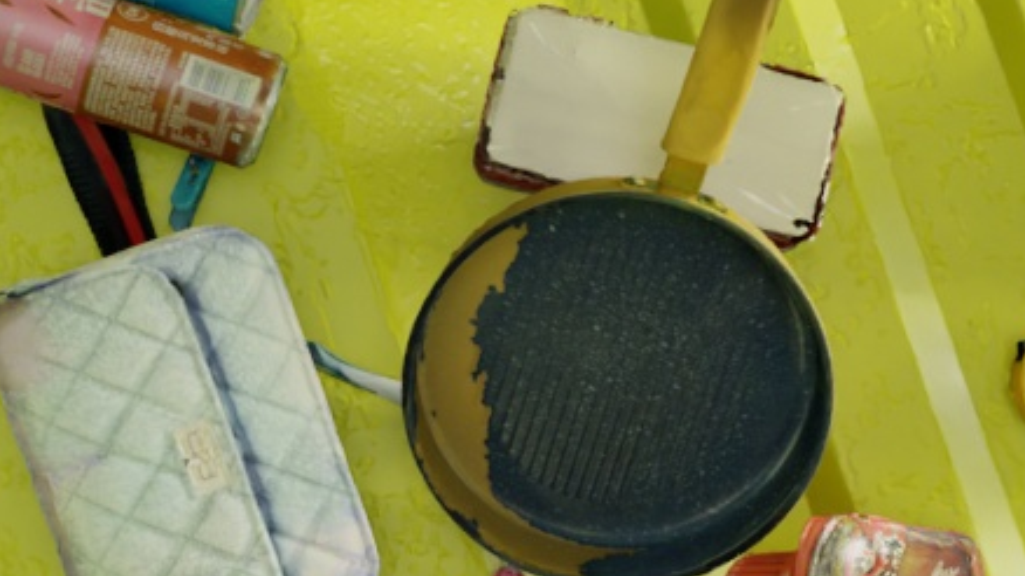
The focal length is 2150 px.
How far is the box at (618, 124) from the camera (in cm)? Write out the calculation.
Edge pixels: (488, 87), (834, 164)
True size ~ 16.9 cm
Size in pixels = sqrt((834 - 488)**2 + (164 - 87)**2) = 354 px
Depth = focal length * true size / size in pixels = 2150 * 16.9 / 354 = 102.6 cm
